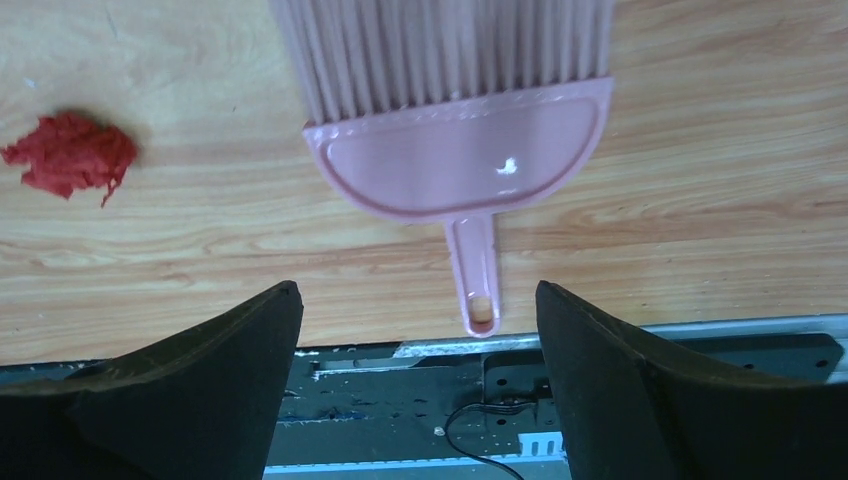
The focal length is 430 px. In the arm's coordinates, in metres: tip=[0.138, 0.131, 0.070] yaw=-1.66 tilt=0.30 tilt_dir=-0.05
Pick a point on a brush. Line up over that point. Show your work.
Brush: pixel (460, 170)
Where the gripper would land: (409, 208)
Gap right in the picture ≈ 0.022 m
Gap up in the picture ≈ 0.020 m
Picture right, in the arm's axes = (cos(yaw), sin(yaw)) = (cos(-1.66), sin(-1.66)) = (-0.089, -0.996)
Picture up, in the arm's axes = (-sin(yaw), cos(yaw)) = (0.996, -0.089)
Move = gap right × picture right + gap up × picture up = 0.022 × (-0.089, -0.996) + 0.020 × (0.996, -0.089) = (0.018, -0.024) m
New position = tip + move = (0.138, 0.131) + (0.018, -0.024) = (0.156, 0.107) m
Distance to move = √(0.018² + (-0.024)²) = 0.030 m
Lined up to begin with (within 0.02 m)? 0.030 ≥ 0.02, so no
